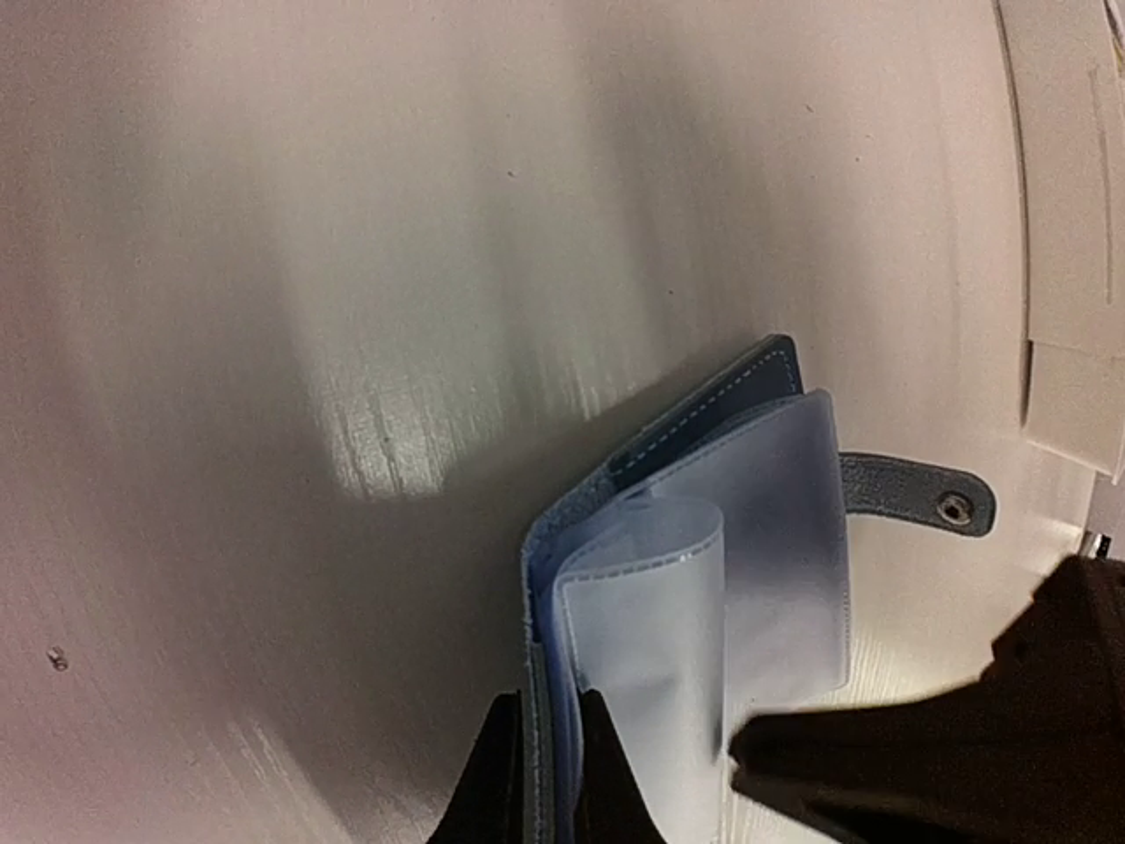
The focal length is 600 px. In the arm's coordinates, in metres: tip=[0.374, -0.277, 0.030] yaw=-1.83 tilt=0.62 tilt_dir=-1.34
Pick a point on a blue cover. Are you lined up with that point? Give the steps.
Blue cover: pixel (705, 422)
Going straight down, the gripper lands at: (485, 662)
Offset right in the picture ≈ 0.048 m
Offset up in the picture ≈ 0.045 m
Picture right, in the arm's axes = (cos(yaw), sin(yaw)) = (cos(-1.83), sin(-1.83)) = (-0.256, -0.967)
Picture up, in the arm's axes = (-sin(yaw), cos(yaw)) = (0.967, -0.256)
Move = offset right × picture right + offset up × picture up = 0.048 × (-0.256, -0.967) + 0.045 × (0.967, -0.256) = (0.031, -0.058) m
Target = tip + move = (0.374, -0.277) + (0.031, -0.058) = (0.405, -0.335) m
Distance to move = √(0.031² + (-0.058)²) = 0.066 m
Lined up (within 0.02 m)? 0.066 ≥ 0.02, so no
